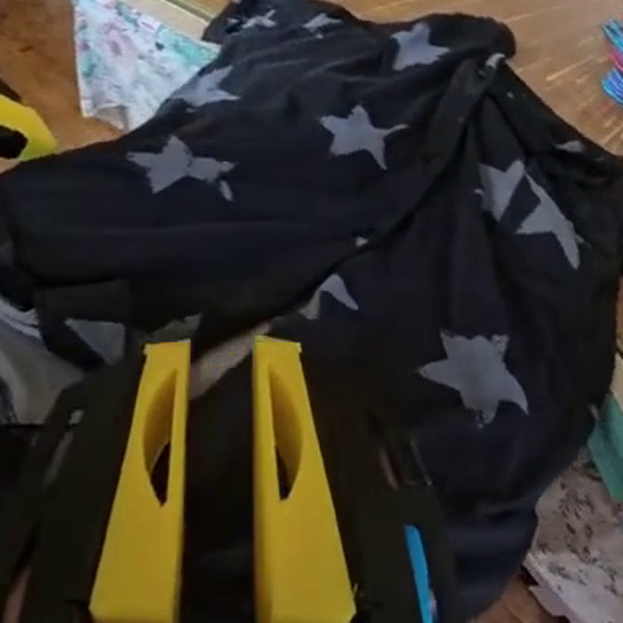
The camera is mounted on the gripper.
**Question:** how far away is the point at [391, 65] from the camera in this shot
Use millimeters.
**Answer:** 642 mm

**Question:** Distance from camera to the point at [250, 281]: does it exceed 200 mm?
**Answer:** yes

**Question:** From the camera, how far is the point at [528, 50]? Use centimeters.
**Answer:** 79.7 cm

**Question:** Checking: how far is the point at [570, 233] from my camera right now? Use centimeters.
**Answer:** 46.6 cm

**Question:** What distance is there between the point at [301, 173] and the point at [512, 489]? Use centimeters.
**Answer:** 38.0 cm

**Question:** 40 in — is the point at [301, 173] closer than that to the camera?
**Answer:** yes

